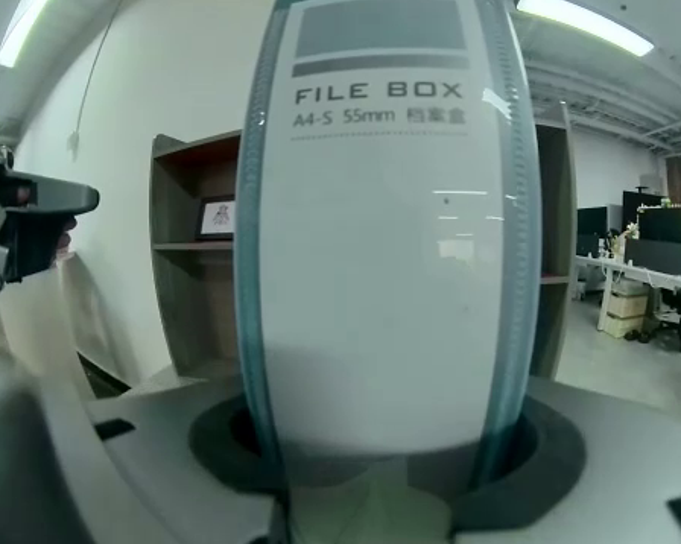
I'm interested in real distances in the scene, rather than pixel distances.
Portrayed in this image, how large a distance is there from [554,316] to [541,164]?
1.005 feet

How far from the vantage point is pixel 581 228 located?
68.75 inches

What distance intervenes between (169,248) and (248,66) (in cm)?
51.0

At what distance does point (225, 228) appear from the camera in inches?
20.77

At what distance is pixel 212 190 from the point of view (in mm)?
554

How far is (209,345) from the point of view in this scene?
646 millimetres

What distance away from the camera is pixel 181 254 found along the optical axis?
552 mm

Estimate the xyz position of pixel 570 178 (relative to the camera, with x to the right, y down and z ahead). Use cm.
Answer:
(38.1, -15.4, 24.7)

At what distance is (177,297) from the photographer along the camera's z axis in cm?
54.5

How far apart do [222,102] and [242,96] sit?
66mm

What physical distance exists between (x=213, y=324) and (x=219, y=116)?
568 mm

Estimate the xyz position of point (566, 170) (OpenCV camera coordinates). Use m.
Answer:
(0.380, -0.170, 0.253)

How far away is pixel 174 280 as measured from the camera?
0.534 meters

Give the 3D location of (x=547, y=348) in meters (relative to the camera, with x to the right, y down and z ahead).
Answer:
(0.406, 0.167, 0.337)

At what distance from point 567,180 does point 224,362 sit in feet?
2.954

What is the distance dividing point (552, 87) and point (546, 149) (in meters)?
2.824

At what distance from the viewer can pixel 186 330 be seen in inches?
22.54

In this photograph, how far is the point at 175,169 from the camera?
50.1 centimetres
